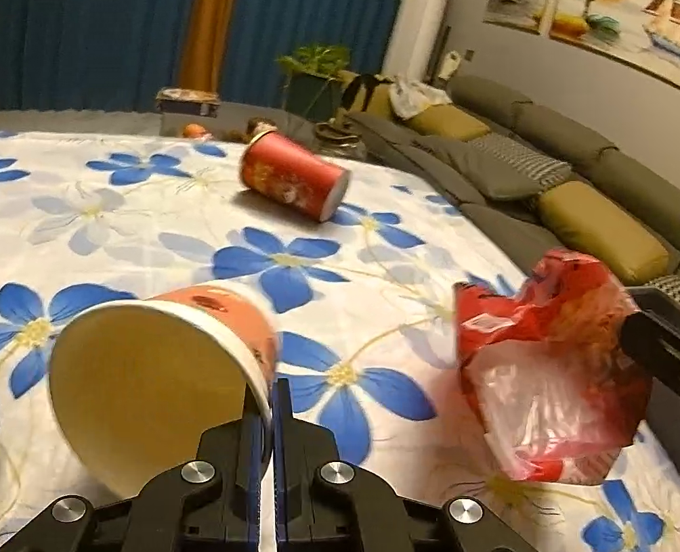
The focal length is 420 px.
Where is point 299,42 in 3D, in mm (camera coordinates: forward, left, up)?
(2935, 251, 1874)

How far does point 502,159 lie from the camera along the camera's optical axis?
194.6 centimetres

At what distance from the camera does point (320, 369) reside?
0.226 metres

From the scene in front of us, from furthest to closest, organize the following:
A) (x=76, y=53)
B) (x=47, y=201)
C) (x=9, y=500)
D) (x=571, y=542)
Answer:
(x=76, y=53) > (x=47, y=201) > (x=571, y=542) > (x=9, y=500)

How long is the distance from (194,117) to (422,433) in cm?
161.0

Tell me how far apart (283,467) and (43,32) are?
11.158 ft

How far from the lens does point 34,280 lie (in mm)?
202

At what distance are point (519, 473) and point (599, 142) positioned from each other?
7.588 feet

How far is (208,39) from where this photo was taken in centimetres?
264.5

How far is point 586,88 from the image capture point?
198.9 centimetres

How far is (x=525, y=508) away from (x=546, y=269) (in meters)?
0.129

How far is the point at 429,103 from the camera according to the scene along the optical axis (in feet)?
8.329

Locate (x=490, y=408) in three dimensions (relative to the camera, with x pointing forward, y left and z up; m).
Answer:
(0.136, -0.055, -0.046)

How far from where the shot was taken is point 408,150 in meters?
2.042

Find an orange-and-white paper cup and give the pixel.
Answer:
[164, 376]

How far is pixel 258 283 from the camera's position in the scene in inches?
10.81

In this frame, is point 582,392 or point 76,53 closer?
point 582,392

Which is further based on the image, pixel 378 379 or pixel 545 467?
pixel 378 379
